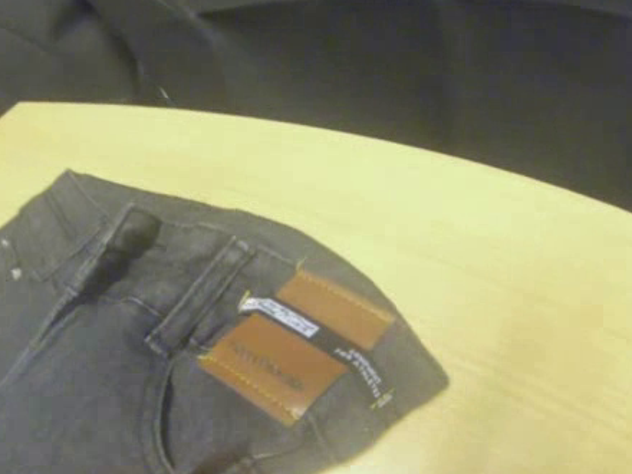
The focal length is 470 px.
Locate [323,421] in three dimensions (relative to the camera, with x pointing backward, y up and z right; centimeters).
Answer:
(-14.7, -6.8, 0.5)

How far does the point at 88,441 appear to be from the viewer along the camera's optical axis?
155 millimetres

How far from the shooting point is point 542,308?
0.185 metres

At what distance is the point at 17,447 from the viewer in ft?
0.514

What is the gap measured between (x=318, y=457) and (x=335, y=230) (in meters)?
0.124

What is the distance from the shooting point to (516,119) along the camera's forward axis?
51.6cm

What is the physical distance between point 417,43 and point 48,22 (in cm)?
56.0

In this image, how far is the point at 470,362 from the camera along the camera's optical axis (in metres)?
0.175

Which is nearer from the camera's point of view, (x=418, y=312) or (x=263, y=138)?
(x=418, y=312)

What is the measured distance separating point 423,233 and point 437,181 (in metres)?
0.042

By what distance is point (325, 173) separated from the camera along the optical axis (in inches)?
10.45

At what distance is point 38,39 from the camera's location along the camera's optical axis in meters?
0.626

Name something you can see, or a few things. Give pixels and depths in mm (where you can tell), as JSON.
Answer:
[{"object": "jeans", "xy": [17, 423], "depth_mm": 167}, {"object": "waist", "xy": [219, 265]}]

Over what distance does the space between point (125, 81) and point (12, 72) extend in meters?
0.205

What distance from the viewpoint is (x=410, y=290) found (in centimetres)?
20.2

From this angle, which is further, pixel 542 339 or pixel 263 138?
pixel 263 138

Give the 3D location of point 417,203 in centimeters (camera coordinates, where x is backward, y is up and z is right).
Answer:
(-23.7, 2.1, 5.1)

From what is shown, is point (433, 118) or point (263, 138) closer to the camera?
point (263, 138)
